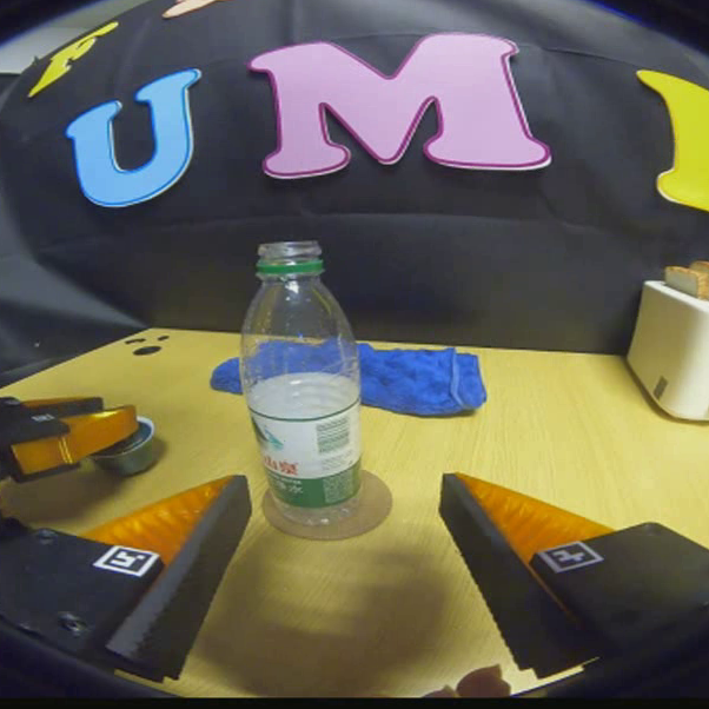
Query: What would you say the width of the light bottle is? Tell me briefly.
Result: Just about 64 mm.
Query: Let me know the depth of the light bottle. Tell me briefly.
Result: 179 mm, roughly.
